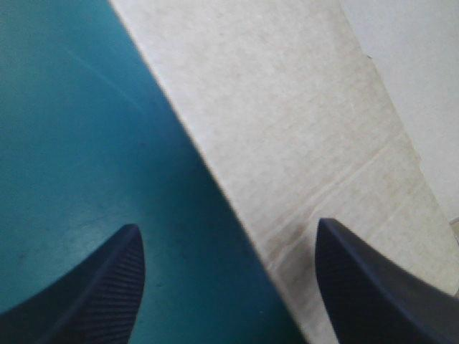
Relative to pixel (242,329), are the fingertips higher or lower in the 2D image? higher
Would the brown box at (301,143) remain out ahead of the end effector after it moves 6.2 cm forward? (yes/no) no
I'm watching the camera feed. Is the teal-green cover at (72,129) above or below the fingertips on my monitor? above
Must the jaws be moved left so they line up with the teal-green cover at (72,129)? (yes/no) yes
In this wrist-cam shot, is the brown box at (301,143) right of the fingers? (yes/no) yes
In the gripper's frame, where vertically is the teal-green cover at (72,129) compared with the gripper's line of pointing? up by 1.1 cm
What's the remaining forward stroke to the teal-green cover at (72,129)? 10.3 cm
